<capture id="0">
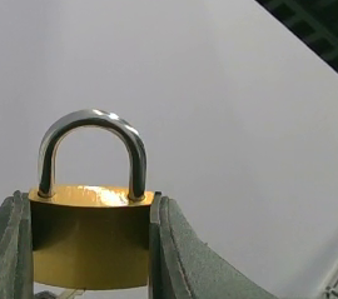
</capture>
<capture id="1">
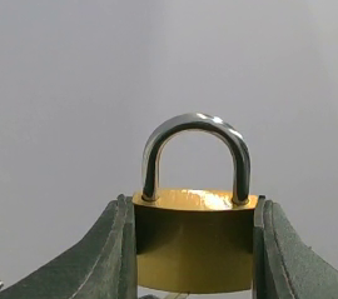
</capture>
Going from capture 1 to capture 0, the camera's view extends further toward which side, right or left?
right
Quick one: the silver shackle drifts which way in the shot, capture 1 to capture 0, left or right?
left
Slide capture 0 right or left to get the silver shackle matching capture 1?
right
